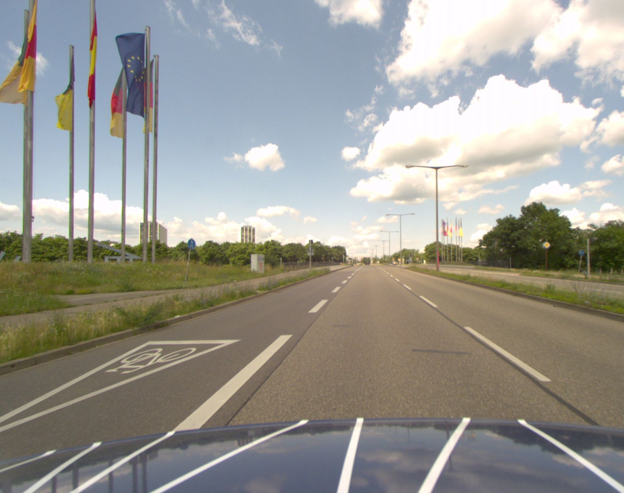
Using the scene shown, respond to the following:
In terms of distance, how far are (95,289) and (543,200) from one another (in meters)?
51.6

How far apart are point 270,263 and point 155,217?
1439 centimetres

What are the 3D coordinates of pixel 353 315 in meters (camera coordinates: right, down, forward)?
(1.30, 2.06, 9.14)

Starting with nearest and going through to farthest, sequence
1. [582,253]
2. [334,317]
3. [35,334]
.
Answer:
[35,334] → [334,317] → [582,253]

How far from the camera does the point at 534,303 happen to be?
9.29 metres

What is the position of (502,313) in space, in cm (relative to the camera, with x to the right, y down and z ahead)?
(549, 191, 822)

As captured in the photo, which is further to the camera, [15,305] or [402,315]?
[15,305]

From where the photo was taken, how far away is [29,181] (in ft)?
79.3

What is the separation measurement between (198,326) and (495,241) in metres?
58.4

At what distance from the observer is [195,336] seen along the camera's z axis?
26.1 ft

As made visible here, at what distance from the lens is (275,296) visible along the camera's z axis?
51.8 feet

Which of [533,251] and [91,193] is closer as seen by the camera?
[91,193]

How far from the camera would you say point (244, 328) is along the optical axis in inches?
333

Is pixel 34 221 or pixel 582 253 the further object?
pixel 582 253

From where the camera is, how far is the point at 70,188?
30303 mm

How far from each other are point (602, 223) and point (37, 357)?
5219 cm

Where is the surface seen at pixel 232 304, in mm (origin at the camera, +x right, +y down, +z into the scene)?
(-2930, 2266, 12692)

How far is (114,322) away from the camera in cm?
817

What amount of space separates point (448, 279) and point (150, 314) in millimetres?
18142

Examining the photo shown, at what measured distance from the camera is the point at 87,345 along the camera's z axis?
7135 millimetres

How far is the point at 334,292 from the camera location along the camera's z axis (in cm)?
1603

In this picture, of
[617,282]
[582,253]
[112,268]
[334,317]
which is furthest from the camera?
[582,253]

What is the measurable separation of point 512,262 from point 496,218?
764cm
